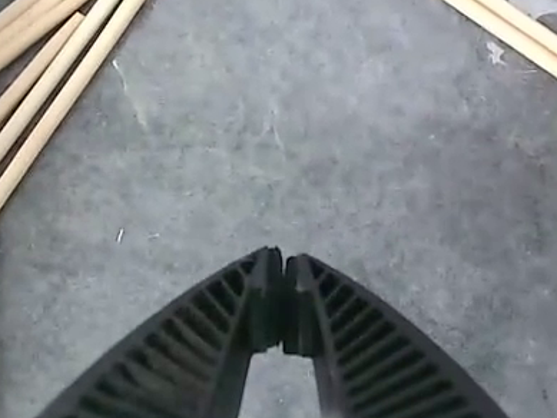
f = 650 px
The spot at pixel (381, 102) and the spot at pixel (352, 384): which of them is farther from the lens?
Answer:
The spot at pixel (381, 102)
Is it more than 50 cm from the camera to the spot at pixel (19, 374)? Answer yes or no.
Answer:
No
Depth reading at the spot at pixel (499, 362)? No need to be exact.
Answer:
Roughly 20 cm
distance from the spot at pixel (381, 102) to the spot at pixel (59, 128)? No need to be exact.
Answer:
Roughly 11 cm
Which sits in front relative to the camera, the spot at pixel (261, 284) or the spot at pixel (59, 128)?
Answer:
The spot at pixel (261, 284)
How far into the scene is the spot at pixel (501, 218), counting from the camera? No need to be exact.
Answer:
Roughly 20 cm
Roughly how far is the spot at pixel (501, 218) from the spot at pixel (499, 362) in the actual scene? No need to be exact.
Answer:
Roughly 4 cm
